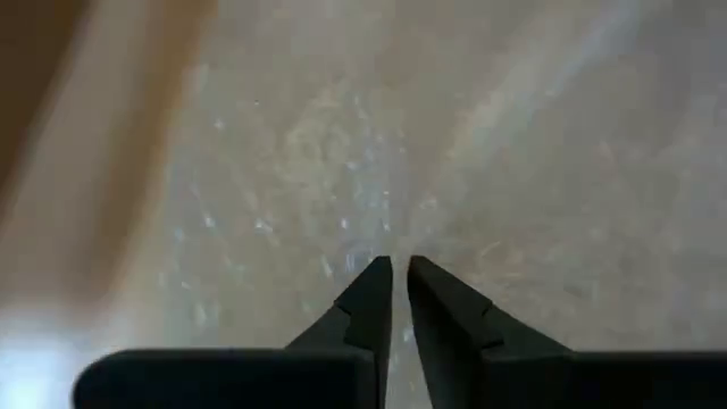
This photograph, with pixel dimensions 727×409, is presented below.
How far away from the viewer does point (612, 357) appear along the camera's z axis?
3.5 cm

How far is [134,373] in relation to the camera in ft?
0.113

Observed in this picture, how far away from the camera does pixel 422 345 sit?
0.090 metres

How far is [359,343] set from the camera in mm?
59

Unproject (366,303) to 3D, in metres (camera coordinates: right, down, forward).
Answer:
(0.000, 0.019, 0.073)

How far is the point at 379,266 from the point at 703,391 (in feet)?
0.222

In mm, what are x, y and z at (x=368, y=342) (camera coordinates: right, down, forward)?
(0, 22, 59)

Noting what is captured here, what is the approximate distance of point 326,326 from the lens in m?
0.065

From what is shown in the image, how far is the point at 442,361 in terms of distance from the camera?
0.074m

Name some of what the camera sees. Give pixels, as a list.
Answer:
- bubble wrap (423,232)

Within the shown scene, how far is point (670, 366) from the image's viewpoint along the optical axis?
0.113 feet

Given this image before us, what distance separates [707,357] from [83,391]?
0.198ft

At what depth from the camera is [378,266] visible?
3.79 inches

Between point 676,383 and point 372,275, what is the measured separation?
61mm
